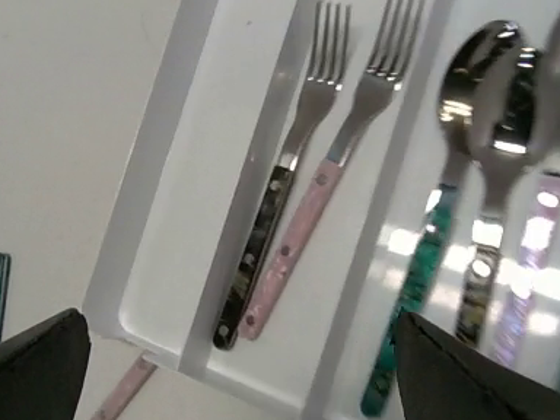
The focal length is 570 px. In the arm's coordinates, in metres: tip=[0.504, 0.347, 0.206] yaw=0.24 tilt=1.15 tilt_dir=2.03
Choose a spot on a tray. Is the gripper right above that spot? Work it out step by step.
Tray: pixel (223, 99)
Where the gripper would land: (398, 358)
Offset right in the picture ≈ -0.105 m
Offset up in the picture ≈ 0.171 m
Picture right, in the arm's axes = (cos(yaw), sin(yaw)) = (cos(0.24), sin(0.24)) = (0.971, 0.238)
Picture up, in the arm's axes = (-sin(yaw), cos(yaw)) = (-0.238, 0.971)
Move = offset right * picture right + offset up * picture up = -0.105 * (0.971, 0.238) + 0.171 * (-0.238, 0.971) = (-0.143, 0.141) m
Target = tip + move = (0.504, 0.347) + (-0.143, 0.141) = (0.361, 0.488) m
Length of the move = sqrt((-0.143)^2 + 0.141^2) = 0.201 m
Lined up (within 0.02 m)? 0.201 >= 0.02, so no
